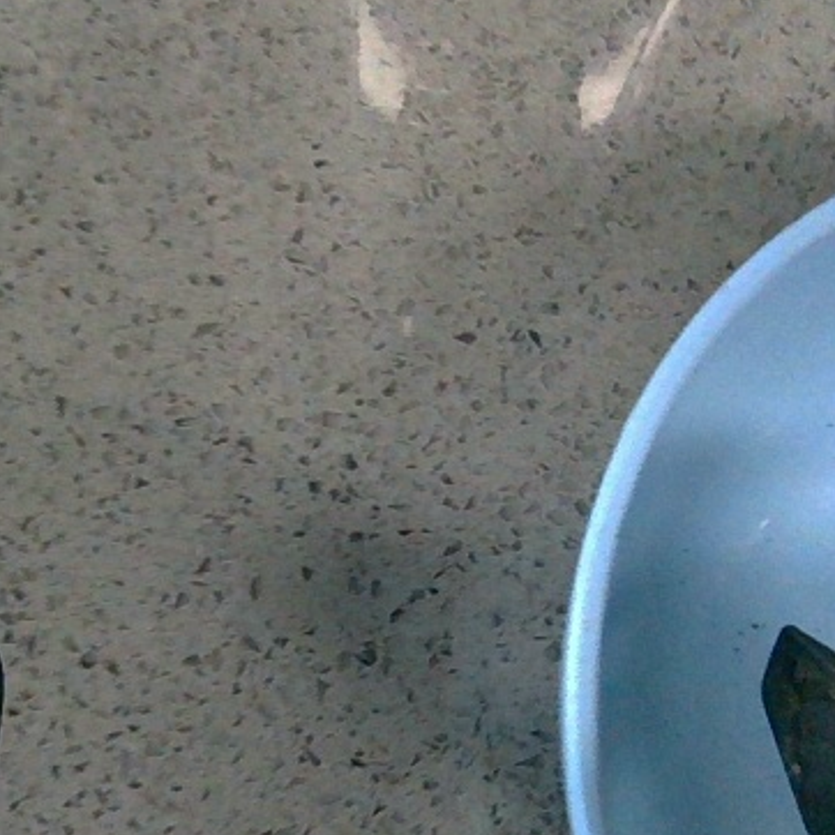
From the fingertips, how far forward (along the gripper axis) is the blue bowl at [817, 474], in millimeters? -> 45
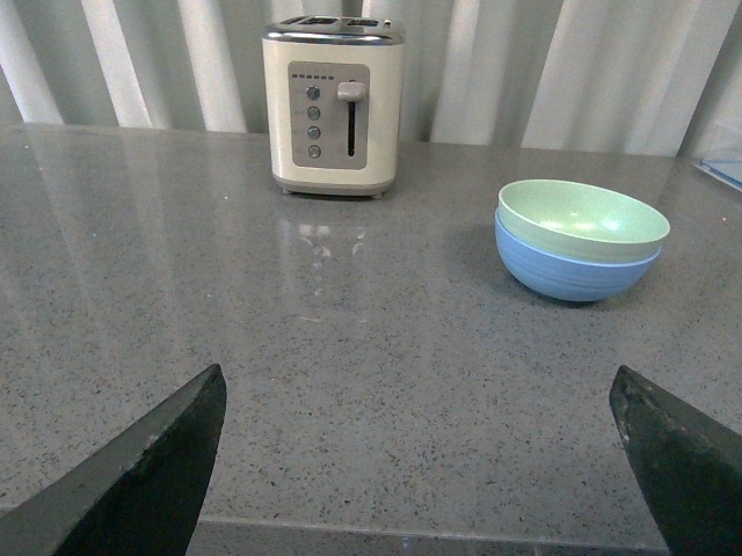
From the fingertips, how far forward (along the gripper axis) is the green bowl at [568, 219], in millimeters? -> 338
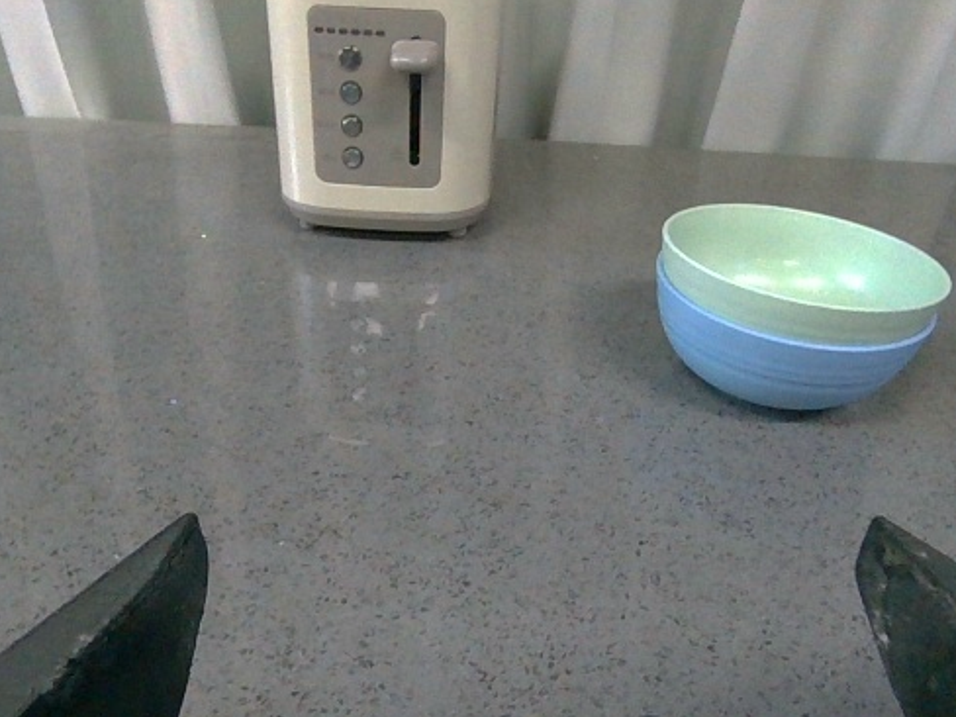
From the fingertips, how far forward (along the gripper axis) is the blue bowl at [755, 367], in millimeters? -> 231
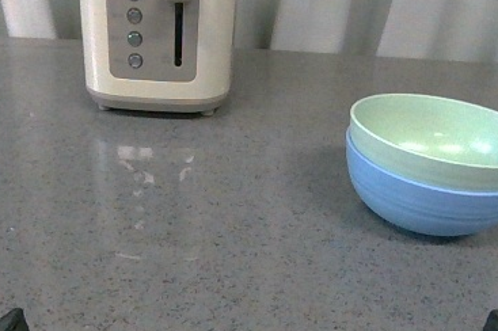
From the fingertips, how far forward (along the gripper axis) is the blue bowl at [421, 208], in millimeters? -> 229
